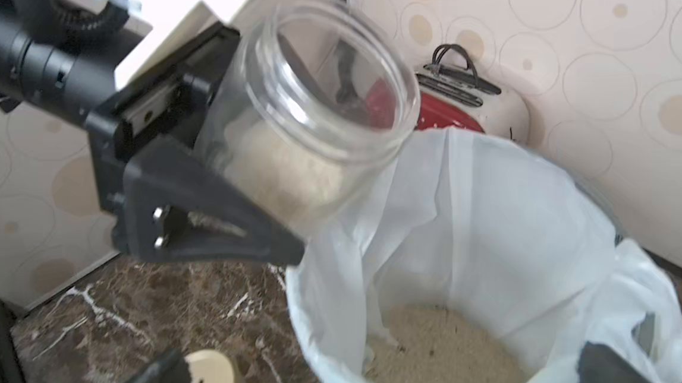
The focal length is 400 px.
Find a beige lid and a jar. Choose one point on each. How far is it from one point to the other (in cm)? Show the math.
Beige lid: pixel (213, 370), depth ≈ 40.8 cm
Jar: pixel (311, 117), depth ≈ 14.4 cm
Gap in the image plane ≈ 27.1 cm
Depth gap = 40.8 - 14.4 = 26.4 cm
Total distance = sqrt(gap in the image plane^2 + depth gap^2) = sqrt(27.1^2 + 26.4^2) = 37.8 cm
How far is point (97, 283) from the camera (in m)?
0.626
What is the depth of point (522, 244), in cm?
41.6
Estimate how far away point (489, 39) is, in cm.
69.0
